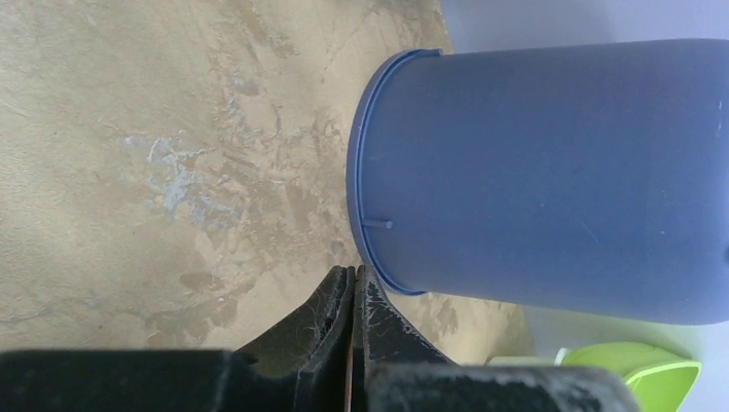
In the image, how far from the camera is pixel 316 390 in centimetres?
5.7

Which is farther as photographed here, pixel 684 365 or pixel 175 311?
pixel 684 365

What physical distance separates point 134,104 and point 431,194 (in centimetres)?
20.0

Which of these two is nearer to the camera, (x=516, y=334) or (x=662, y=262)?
(x=662, y=262)

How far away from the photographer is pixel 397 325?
9.1 cm

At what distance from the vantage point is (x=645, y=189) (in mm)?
250

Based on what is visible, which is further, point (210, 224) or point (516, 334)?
point (516, 334)

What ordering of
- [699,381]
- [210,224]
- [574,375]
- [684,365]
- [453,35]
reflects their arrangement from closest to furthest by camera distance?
[574,375]
[210,224]
[453,35]
[684,365]
[699,381]

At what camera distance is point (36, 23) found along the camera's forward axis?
187 mm

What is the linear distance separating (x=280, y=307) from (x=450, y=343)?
30.0 cm

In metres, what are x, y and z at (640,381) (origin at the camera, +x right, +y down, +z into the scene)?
(0.420, 0.268, 0.659)

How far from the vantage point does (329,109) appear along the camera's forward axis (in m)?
0.337

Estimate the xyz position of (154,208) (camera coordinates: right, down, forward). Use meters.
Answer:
(-0.110, 0.001, 0.234)

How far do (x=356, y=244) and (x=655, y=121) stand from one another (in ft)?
0.755

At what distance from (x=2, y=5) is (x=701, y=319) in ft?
1.341

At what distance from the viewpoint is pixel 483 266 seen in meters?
0.330

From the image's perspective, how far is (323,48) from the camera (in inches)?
12.83

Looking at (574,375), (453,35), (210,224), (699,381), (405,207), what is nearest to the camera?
(574,375)

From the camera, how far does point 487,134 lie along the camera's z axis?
0.306 metres

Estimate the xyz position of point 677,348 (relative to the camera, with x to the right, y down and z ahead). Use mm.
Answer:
(503, 230, 692)

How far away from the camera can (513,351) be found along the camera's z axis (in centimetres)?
74.7

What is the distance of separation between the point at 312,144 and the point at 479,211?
0.129 metres

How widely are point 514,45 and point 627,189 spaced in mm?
281
